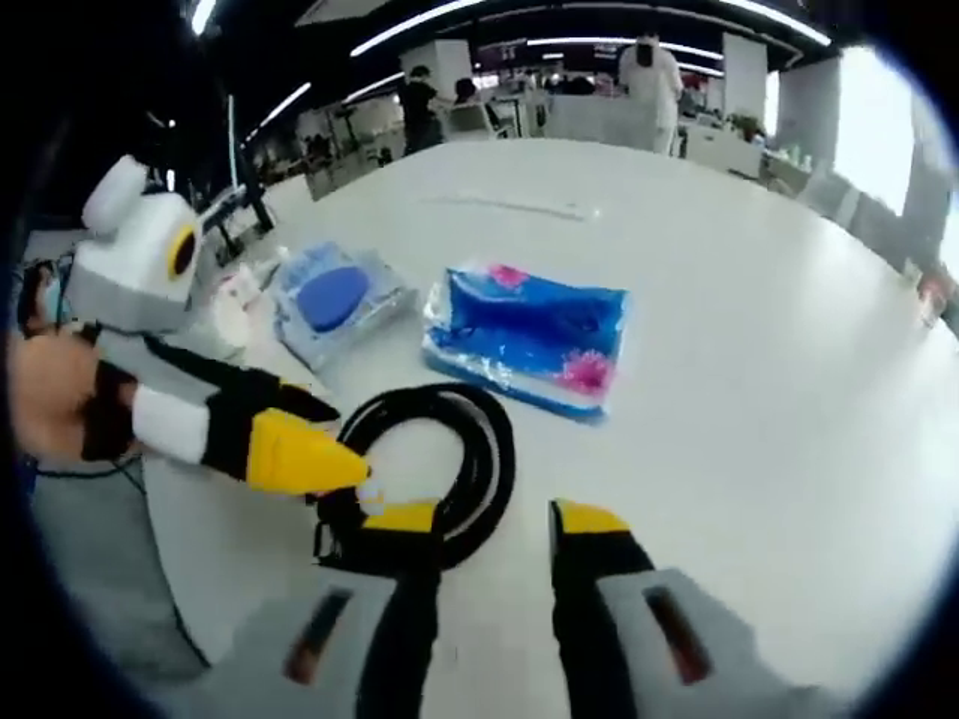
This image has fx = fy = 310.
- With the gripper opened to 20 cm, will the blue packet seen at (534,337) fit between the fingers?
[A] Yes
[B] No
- A
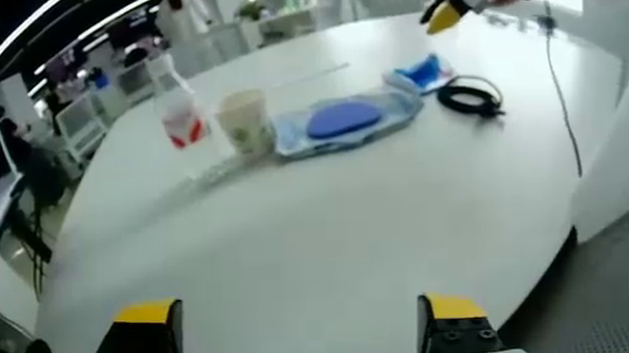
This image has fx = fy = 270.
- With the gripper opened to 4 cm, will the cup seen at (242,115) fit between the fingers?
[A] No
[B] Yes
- A
